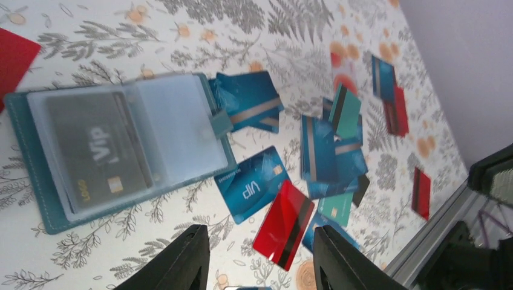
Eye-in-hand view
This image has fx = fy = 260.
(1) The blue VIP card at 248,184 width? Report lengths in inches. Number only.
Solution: 2.0
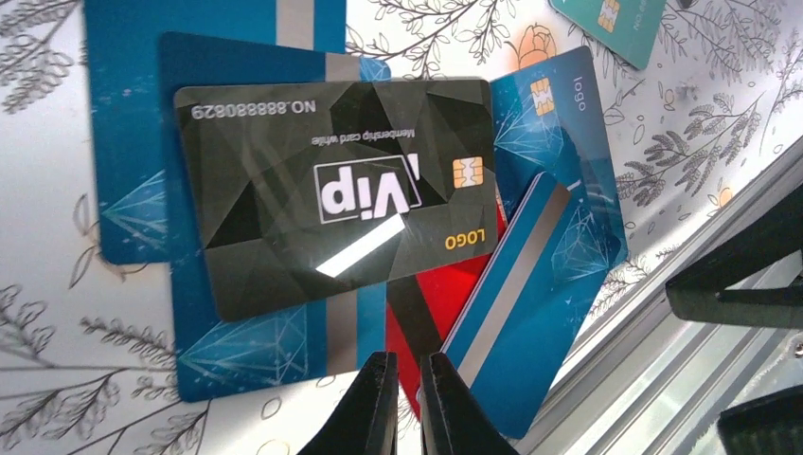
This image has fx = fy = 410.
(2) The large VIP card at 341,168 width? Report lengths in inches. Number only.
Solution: 2.1
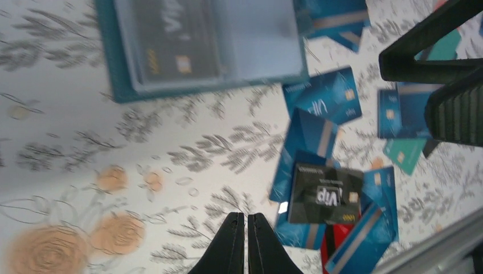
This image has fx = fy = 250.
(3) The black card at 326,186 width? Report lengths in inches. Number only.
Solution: 2.1
